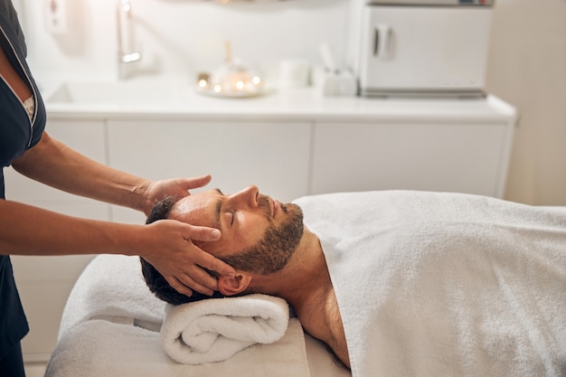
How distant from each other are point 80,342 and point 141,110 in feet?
3.58

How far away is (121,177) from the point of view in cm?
146

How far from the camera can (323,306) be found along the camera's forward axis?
1.33m

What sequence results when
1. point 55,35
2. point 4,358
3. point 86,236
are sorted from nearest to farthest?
point 86,236
point 4,358
point 55,35

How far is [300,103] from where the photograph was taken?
239 cm

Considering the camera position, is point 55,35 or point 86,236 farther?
point 55,35

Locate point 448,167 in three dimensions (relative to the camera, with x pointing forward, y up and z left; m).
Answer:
(2.33, 0.08, -0.61)

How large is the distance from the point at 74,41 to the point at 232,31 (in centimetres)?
66

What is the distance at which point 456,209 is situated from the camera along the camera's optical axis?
148 centimetres

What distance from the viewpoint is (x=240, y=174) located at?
89.7 inches

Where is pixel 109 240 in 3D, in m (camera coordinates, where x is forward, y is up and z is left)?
(1.07, -0.09, 0.29)

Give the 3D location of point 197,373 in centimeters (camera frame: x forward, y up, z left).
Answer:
(122, -35, 16)

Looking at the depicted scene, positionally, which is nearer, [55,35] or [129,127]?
[129,127]

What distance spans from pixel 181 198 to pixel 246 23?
1.50m

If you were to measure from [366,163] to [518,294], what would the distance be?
107cm

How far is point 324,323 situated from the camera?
1312 millimetres

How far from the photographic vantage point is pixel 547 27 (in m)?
2.69

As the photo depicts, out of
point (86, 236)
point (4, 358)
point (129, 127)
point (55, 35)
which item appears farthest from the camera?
point (55, 35)

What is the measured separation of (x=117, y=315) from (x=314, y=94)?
1408 mm

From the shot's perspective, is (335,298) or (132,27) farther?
(132,27)

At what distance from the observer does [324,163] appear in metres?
2.28

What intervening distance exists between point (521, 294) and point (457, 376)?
0.23 metres

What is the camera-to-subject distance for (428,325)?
4.05ft
